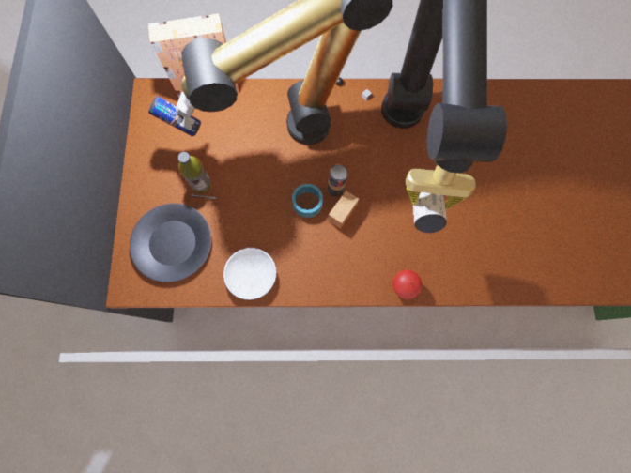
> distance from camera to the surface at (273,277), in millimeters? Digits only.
1196
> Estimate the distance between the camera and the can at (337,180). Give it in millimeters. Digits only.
1167
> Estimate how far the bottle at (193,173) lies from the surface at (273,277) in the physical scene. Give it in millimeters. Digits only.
375
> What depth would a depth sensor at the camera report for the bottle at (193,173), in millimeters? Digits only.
1159
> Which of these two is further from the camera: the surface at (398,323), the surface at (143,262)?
surface at (398,323)
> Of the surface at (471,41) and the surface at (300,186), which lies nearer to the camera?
surface at (471,41)
